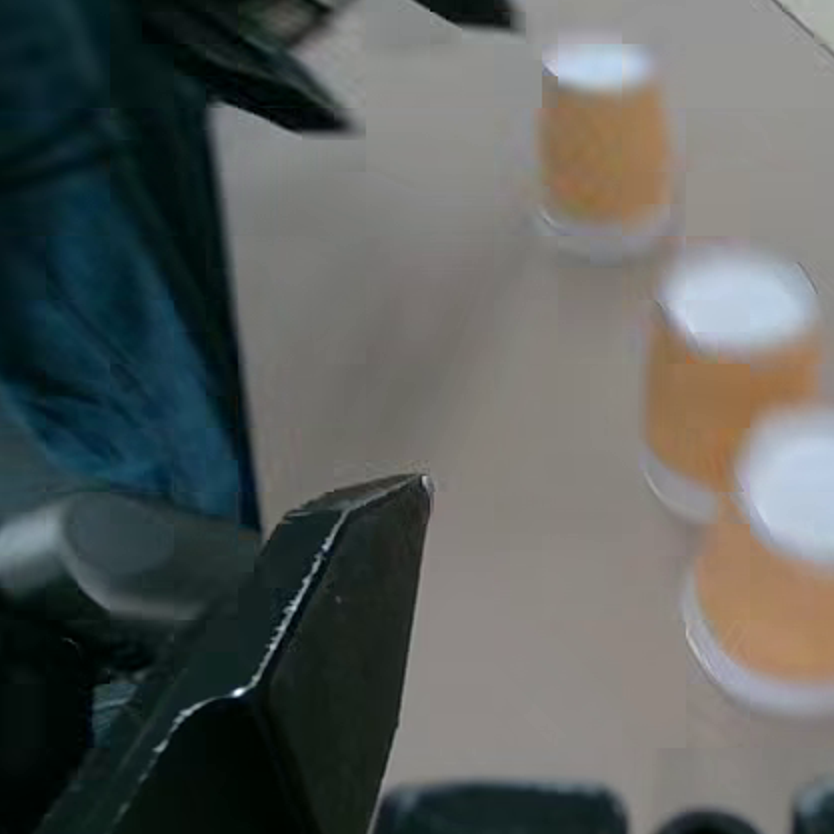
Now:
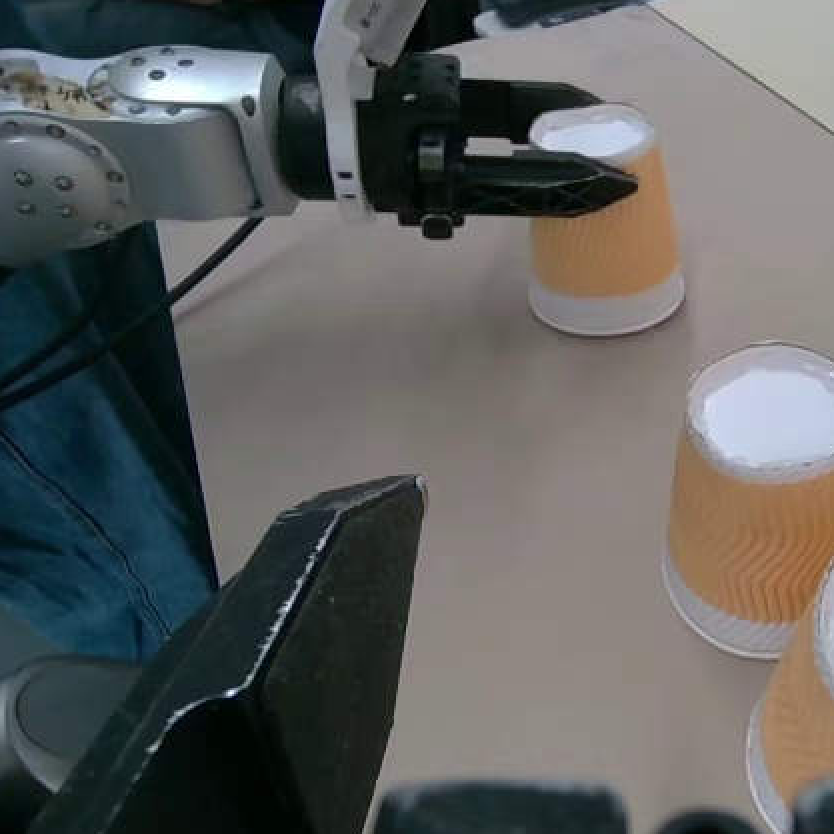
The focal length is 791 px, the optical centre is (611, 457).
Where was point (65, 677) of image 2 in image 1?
[100, 500]
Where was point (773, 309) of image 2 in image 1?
[766, 235]
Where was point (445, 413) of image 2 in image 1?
[451, 298]
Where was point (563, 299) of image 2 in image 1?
[570, 205]
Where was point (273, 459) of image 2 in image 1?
[294, 322]
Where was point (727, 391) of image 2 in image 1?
[684, 292]
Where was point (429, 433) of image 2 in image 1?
[435, 314]
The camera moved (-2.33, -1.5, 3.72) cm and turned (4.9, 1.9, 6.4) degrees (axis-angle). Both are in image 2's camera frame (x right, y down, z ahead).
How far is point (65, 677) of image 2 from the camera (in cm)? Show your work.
In image 1: (100, 500)
Lens distortion: too large to triangulate
Estimated depth ≈ 38.3 cm
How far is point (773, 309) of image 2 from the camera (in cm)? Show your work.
In image 1: (766, 235)
Lens distortion: small
With the camera's turn undone = (766, 235) rotated by (-4.9, -1.9, -6.4) degrees = (715, 293)
Shift in x = 715 - 773 = -58 px
Pixels from centre = 715 - 611 = 104 px
Depth = (focal length × move right - pixels from centre × move ahead) / shift = (791 × (-2.33) - 104 × 3.72) / (-58) = (-1843.03 - 386.88) / (-58) = -2229.91 / (-58) = 38.4 cm
